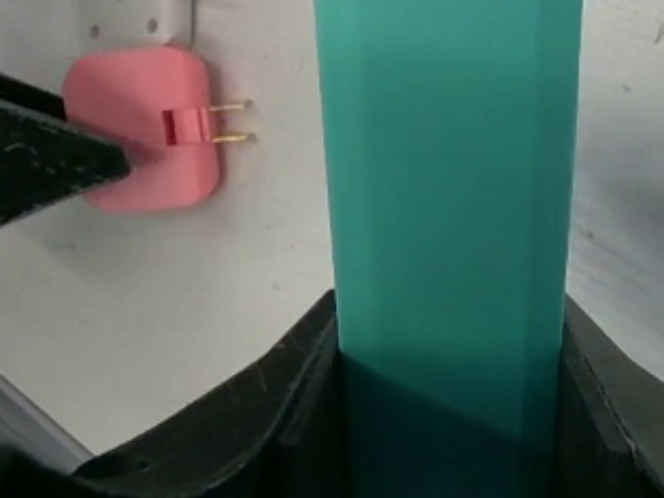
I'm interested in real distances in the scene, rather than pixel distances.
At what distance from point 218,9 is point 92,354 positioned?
173 millimetres

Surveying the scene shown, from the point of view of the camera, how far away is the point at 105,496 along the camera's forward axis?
4.4 centimetres

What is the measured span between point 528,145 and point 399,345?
32 millimetres

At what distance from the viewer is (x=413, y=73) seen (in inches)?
3.70

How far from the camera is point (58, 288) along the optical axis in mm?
428

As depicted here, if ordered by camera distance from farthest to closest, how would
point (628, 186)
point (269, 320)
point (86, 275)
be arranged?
point (86, 275), point (269, 320), point (628, 186)

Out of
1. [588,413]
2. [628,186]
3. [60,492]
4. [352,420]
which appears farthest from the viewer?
[628,186]

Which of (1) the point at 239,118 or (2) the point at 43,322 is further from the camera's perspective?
(2) the point at 43,322

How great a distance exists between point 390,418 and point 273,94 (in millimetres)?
242

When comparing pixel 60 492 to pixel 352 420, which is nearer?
pixel 60 492

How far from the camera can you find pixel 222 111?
1.162 feet

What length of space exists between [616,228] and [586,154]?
0.026 meters

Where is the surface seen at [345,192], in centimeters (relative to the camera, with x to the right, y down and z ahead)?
(0.2, -0.7, 10.2)

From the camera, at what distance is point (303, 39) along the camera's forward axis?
33.0 centimetres

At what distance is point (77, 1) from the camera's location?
40.8 centimetres

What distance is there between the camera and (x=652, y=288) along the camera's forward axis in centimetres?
25.3

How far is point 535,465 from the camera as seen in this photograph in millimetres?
117

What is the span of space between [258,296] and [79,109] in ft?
0.337

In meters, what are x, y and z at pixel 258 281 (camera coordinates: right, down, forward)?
(-0.029, 0.013, 0.351)

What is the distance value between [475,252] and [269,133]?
249mm

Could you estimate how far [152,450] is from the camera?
8.3 centimetres

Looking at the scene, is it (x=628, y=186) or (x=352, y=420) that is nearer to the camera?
(x=352, y=420)

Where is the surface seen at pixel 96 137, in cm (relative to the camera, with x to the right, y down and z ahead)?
(-8.5, -4.2, 32.3)
